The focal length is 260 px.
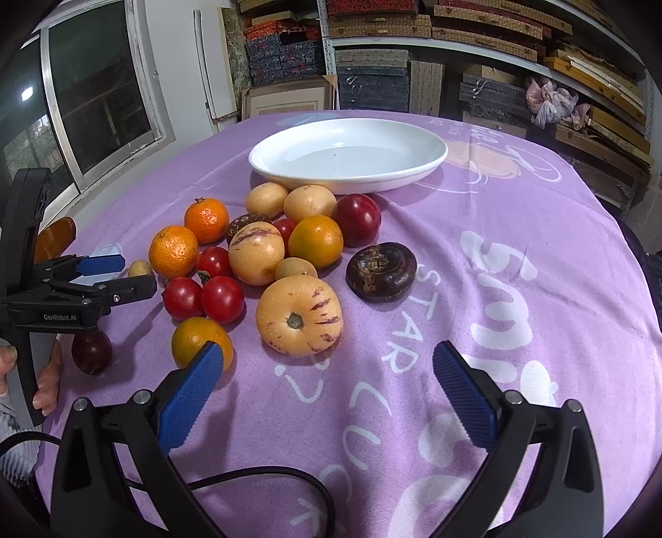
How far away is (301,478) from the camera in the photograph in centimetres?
9.5

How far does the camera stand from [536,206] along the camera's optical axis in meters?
0.231

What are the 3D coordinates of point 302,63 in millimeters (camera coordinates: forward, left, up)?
(1146, 149, 1262)

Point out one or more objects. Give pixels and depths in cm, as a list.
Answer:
- greenish-orange citrus [197,338]: 11.9 cm
- glossy deep-red plum [357,219]: 18.6 cm
- round counter [538,232]: 19.8 cm
- pale yellow pepino melon [299,322]: 13.1 cm

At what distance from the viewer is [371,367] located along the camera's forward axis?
0.423ft

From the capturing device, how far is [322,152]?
34.3cm

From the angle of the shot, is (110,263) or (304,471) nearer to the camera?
(304,471)

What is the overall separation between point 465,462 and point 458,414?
0.156ft

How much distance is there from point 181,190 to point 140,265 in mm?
216

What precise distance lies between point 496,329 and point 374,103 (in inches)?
55.49

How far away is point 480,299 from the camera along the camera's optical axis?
0.509 ft

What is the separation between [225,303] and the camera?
0.151 metres

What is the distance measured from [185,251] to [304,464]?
7.01 inches

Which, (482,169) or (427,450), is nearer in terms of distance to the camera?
(427,450)

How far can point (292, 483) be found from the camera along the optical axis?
94 millimetres

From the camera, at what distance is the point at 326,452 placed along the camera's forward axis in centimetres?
10.5

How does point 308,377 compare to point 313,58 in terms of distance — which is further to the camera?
point 313,58

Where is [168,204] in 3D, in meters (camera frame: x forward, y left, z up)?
(0.319, 0.238, 0.103)
